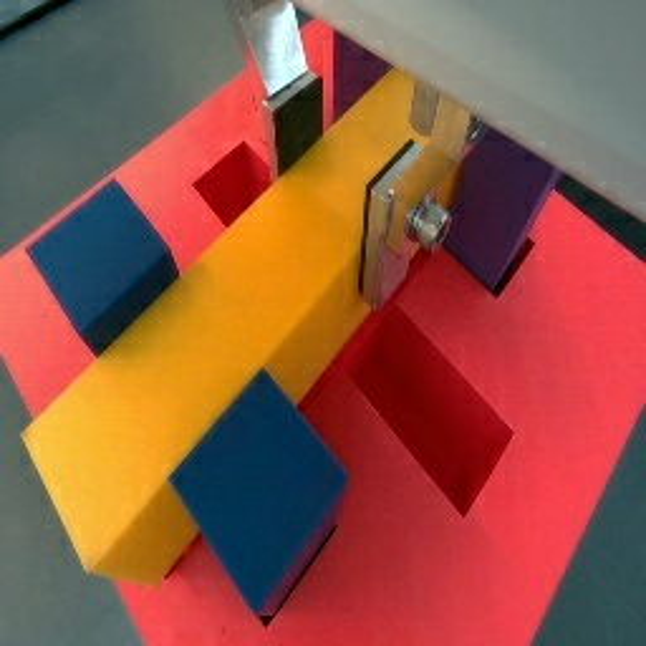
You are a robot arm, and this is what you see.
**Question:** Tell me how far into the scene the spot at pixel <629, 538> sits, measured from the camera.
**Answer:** Roughly 19.2 cm from the viewpoint.

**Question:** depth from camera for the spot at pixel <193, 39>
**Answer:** It's about 32.2 cm away.

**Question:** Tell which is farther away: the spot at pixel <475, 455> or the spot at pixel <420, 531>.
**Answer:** The spot at pixel <475, 455>, I'd say.

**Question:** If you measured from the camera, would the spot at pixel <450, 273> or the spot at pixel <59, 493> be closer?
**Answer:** The spot at pixel <59, 493>, I think.

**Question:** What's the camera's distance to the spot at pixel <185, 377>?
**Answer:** 10.7 cm or so.

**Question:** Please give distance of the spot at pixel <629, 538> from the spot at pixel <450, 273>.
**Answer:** It's about 13.4 cm.

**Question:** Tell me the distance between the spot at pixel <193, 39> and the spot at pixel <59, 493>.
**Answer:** About 30.8 cm, straight-line.

